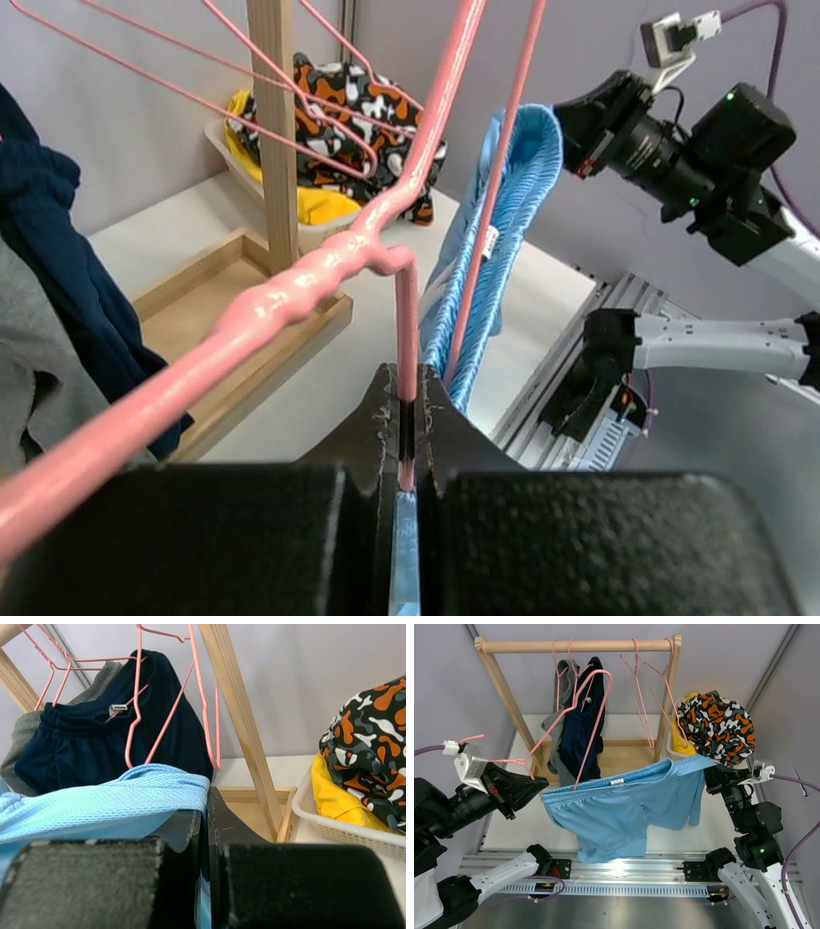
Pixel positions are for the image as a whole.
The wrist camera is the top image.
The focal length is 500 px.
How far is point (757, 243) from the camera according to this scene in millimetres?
477

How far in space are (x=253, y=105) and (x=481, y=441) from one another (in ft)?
2.962

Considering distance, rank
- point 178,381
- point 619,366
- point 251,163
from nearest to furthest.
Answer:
point 178,381 < point 619,366 < point 251,163

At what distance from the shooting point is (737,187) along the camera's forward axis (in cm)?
45.1

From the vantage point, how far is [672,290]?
0.934 meters

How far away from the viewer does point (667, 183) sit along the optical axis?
47.6 centimetres

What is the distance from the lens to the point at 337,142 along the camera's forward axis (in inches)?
29.71

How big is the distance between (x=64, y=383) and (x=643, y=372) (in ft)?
2.544

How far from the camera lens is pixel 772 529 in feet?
2.168

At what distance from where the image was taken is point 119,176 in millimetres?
802

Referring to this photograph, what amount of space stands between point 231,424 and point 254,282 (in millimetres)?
250

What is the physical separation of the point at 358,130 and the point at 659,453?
0.704m

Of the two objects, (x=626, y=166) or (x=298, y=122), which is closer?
(x=626, y=166)

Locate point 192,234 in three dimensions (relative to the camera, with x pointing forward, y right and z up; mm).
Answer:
(845, -379, 130)

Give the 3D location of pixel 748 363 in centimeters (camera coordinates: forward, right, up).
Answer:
(59.8, 40.5, -6.5)

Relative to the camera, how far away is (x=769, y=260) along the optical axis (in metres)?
0.492

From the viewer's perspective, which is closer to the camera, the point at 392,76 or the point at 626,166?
the point at 626,166
